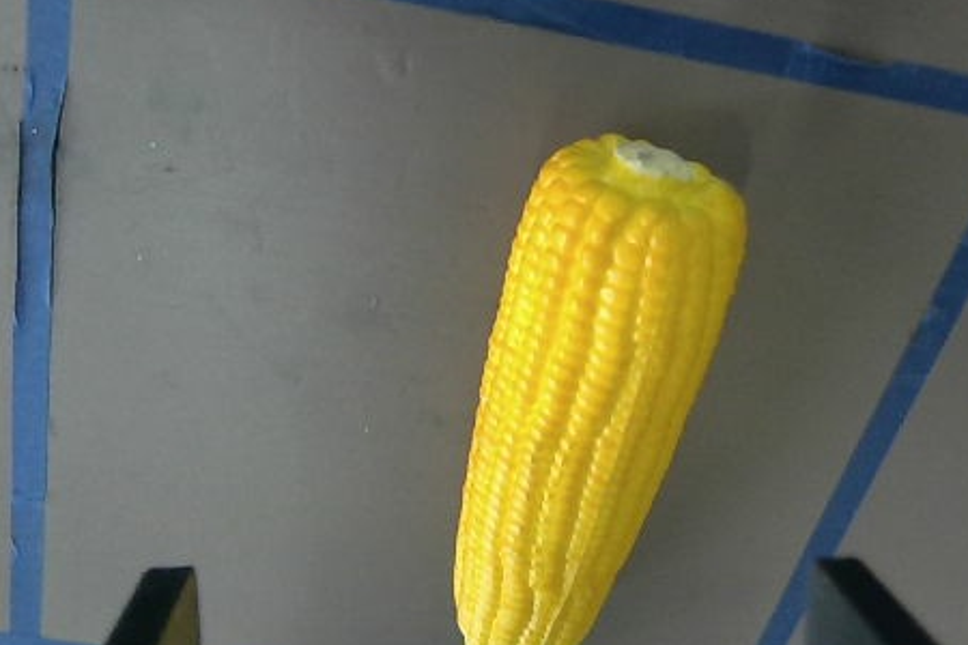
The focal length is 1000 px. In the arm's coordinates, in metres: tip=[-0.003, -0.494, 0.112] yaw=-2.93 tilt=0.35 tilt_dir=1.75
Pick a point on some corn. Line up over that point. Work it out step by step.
Corn: at (629, 248)
Going straight down, the gripper lands at: (468, 258)
Gap right in the picture ≈ 0.032 m
Gap up in the picture ≈ 0.026 m
Picture right, in the arm's axes = (cos(yaw), sin(yaw)) = (cos(-2.93), sin(-2.93)) = (-0.978, -0.210)
Picture up, in the arm's axes = (-sin(yaw), cos(yaw)) = (0.210, -0.978)
Move = gap right · picture right + gap up · picture up = 0.032 · (-0.978, -0.210) + 0.026 · (0.210, -0.978) = (-0.026, -0.032) m
New position = tip + move = (-0.003, -0.494) + (-0.026, -0.032) = (-0.029, -0.526) m
Length of the move = √((-0.026)² + (-0.032)²) = 0.041 m
Already lined up (within 0.02 m)? 0.041 ≥ 0.02, so no
